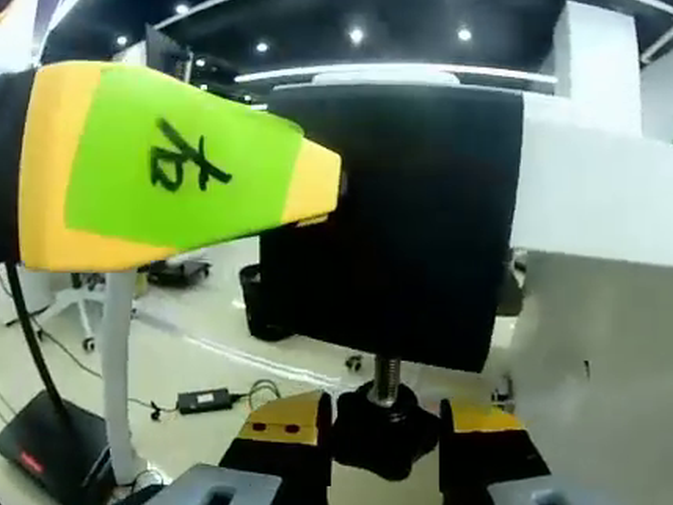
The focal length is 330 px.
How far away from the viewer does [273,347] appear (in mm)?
1328

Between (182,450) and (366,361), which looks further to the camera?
(366,361)

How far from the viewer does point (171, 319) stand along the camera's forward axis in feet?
4.88

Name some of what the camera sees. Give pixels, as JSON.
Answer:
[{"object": "bench", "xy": [659, 196]}, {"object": "black clamp fixture", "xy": [392, 243]}, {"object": "screw knob", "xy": [385, 427]}]

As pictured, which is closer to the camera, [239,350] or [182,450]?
[182,450]

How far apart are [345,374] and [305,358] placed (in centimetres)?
18.9

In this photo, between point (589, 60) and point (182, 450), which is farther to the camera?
point (589, 60)

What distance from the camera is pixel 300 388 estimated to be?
1071 mm

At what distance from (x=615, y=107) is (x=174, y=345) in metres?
3.61

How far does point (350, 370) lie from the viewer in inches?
46.38

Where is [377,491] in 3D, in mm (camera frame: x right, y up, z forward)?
(72, -589, 656)

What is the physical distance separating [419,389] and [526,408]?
0.38 m

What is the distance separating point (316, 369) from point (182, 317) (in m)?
0.78

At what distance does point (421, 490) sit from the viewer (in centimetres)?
64.7

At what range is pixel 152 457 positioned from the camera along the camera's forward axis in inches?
27.12

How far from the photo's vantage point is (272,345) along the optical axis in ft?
4.38

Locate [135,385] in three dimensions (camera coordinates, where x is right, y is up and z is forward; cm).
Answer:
(-74.7, -47.7, 97.5)

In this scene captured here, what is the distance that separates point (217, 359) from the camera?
3.954 feet
